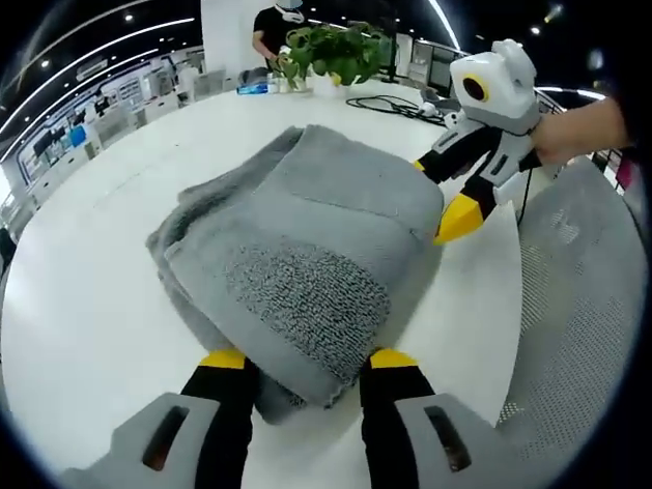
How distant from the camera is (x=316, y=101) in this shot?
55.3cm

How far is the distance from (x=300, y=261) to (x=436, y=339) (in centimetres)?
10.9

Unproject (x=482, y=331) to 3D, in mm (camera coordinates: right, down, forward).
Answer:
(124, 67, 130)

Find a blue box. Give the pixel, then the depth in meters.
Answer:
(253, 88), 0.683 meters

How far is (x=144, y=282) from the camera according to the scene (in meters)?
0.142

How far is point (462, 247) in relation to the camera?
0.187 metres

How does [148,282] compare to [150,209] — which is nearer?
[148,282]

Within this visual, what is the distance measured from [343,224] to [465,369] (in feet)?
0.435

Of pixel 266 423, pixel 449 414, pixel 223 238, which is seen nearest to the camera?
pixel 449 414

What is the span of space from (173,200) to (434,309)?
0.962ft

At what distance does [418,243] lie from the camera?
130mm

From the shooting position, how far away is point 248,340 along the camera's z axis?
0.082 metres

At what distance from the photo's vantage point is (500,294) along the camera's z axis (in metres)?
0.152

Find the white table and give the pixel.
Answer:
[97,308]

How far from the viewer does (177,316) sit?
128 millimetres

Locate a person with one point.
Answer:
(275, 29)

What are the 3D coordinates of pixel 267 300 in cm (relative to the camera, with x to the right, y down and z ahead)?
(-2.5, 2.4, 8.9)

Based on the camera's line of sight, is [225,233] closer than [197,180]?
Yes

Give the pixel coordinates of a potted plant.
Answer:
(331, 49)

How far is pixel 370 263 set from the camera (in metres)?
0.106

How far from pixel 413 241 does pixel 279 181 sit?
11.8cm

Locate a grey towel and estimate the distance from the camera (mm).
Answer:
(305, 230), 134 mm
